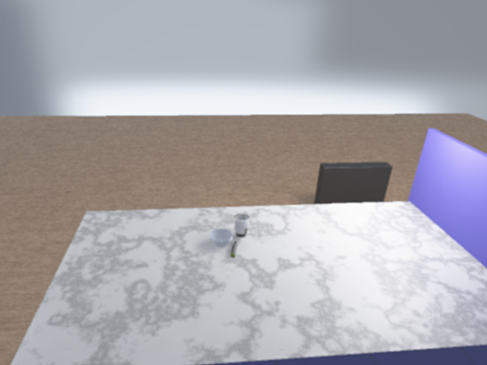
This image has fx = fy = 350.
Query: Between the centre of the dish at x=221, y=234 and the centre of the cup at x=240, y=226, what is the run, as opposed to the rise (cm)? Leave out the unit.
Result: 9
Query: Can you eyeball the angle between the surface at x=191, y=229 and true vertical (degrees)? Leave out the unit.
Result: 90
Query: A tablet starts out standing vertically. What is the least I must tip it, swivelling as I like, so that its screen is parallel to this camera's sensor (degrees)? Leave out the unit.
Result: 26
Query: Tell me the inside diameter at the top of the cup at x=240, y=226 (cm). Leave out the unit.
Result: 4
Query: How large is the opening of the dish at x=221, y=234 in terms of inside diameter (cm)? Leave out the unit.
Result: 7
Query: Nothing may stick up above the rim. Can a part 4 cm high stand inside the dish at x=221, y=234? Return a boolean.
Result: false
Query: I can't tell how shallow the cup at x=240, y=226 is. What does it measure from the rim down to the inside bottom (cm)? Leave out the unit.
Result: 7
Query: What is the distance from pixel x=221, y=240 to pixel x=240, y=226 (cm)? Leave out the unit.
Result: 8
